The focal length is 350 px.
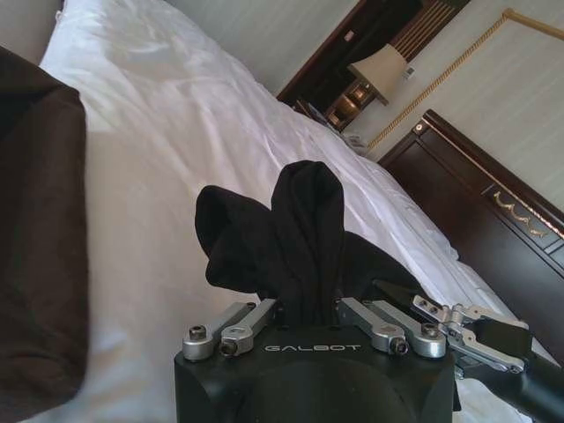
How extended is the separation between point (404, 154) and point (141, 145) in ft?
7.652

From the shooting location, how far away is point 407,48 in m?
2.802

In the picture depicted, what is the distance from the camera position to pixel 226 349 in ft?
0.401

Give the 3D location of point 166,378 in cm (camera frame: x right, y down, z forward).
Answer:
(-7.3, 10.1, 21.6)

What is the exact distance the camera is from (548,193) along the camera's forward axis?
6.056 ft

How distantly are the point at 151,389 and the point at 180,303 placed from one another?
3.00 inches

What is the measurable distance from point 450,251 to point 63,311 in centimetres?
213.6

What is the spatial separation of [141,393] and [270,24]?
3675mm

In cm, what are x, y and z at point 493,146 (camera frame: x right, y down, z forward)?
(129.0, -43.3, 211.6)

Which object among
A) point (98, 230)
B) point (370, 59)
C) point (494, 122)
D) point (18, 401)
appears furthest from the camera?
point (370, 59)

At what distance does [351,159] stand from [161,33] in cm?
93.7

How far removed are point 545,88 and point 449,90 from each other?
56.7 cm

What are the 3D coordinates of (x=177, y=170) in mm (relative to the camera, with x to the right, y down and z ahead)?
(-137, -61, 450)

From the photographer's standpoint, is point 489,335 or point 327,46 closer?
point 489,335

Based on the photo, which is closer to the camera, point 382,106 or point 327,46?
point 382,106

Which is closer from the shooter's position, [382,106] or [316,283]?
[316,283]

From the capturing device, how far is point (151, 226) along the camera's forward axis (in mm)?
304

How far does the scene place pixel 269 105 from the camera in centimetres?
135.4

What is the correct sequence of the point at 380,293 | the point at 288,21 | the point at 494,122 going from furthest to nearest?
the point at 288,21
the point at 494,122
the point at 380,293

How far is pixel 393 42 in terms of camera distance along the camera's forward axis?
9.606 ft

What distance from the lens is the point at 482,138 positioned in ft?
7.144

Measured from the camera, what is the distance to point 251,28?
3.286 metres

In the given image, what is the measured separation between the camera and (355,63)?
8.602ft
